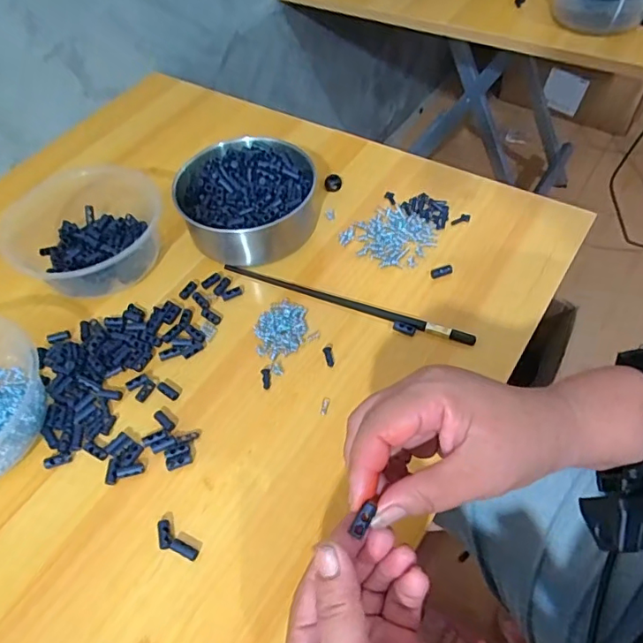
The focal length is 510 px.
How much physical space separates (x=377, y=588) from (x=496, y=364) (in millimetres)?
205

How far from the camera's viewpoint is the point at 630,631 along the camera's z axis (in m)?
0.34

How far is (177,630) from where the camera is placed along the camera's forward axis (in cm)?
30.1

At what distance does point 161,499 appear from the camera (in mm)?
349

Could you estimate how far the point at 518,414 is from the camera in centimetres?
25.2

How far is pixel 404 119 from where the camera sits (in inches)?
49.97

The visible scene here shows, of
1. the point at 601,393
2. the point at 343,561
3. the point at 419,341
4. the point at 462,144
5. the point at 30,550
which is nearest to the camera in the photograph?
the point at 343,561

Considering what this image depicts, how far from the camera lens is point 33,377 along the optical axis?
1.273 ft

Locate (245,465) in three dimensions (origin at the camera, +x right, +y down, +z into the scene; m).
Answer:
(-0.055, 0.104, 0.361)

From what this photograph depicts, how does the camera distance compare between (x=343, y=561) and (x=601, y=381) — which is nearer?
(x=343, y=561)

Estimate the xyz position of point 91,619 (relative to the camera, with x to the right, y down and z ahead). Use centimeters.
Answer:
(-14.4, 18.7, 30.9)

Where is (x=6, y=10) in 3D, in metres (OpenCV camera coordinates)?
(-0.303, -0.298, 0.503)

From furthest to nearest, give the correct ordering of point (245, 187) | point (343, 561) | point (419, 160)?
point (419, 160) → point (245, 187) → point (343, 561)

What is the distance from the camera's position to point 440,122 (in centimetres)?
120.1

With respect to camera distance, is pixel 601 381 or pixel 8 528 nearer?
pixel 601 381

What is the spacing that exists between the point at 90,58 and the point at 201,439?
0.48 meters

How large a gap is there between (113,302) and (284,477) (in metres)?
0.23

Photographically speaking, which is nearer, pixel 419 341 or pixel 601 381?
pixel 601 381

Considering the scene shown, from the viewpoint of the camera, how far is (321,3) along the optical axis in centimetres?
75.7

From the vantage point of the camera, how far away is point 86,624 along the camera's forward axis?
30.8cm

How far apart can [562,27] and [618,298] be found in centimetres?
55.5

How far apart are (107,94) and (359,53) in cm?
56.7

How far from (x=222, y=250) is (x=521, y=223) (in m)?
0.28
